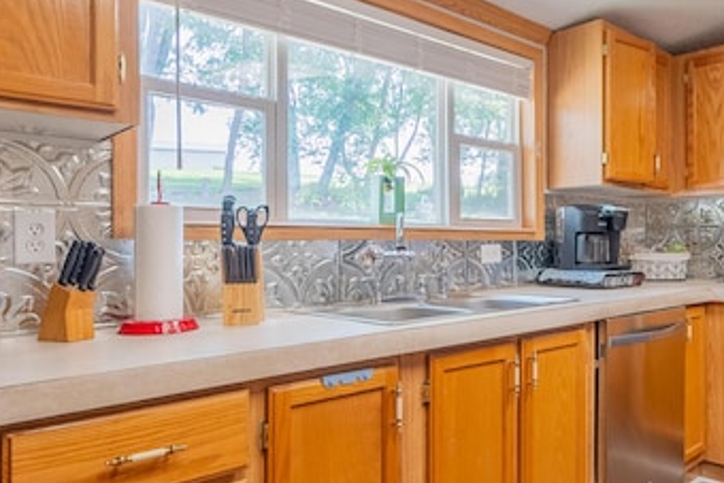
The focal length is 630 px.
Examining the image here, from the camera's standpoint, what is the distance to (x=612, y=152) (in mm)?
2726

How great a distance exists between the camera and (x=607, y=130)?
271 cm

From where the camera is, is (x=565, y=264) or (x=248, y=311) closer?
(x=248, y=311)

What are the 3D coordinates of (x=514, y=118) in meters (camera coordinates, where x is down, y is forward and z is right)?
(-0.58, 2.90, 0.73)

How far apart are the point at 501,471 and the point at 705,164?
2.11 meters

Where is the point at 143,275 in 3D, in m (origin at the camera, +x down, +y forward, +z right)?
(0.08, 1.64, -0.51)

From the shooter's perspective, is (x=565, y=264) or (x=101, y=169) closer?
(x=101, y=169)

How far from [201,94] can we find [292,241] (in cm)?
51

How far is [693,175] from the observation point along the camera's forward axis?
307cm

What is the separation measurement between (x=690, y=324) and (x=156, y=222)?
85.4 inches

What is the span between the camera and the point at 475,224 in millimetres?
2695

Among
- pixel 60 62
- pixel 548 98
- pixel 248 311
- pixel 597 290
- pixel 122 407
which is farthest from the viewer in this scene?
pixel 548 98

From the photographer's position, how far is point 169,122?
1.95 metres

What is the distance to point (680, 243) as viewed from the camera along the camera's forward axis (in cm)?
334

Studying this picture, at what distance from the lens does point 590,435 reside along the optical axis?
6.85ft

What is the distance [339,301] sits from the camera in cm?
219

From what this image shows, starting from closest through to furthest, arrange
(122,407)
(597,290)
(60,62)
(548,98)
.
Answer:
1. (122,407)
2. (60,62)
3. (597,290)
4. (548,98)

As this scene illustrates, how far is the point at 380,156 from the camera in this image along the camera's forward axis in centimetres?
242

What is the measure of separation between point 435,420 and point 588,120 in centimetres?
172

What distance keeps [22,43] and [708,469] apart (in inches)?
118

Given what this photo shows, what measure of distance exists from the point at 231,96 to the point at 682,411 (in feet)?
6.91

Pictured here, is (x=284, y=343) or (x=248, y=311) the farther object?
(x=248, y=311)

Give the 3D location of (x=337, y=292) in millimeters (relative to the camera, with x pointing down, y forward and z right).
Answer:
(175, 2188, -68)
